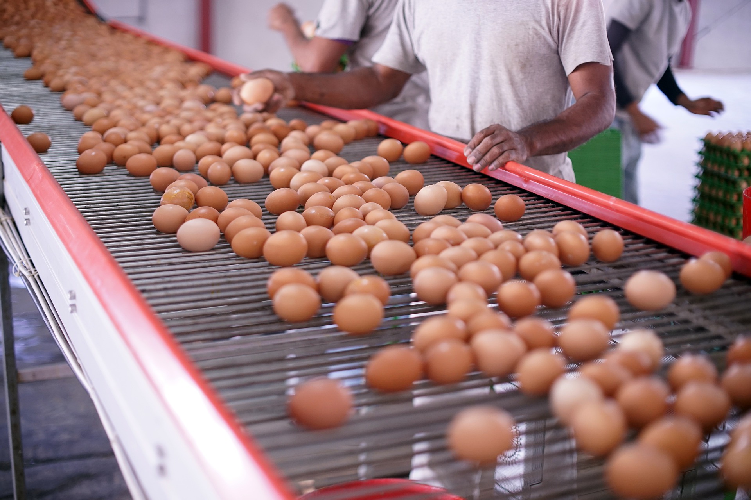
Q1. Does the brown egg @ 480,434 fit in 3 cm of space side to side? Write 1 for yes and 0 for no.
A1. 0

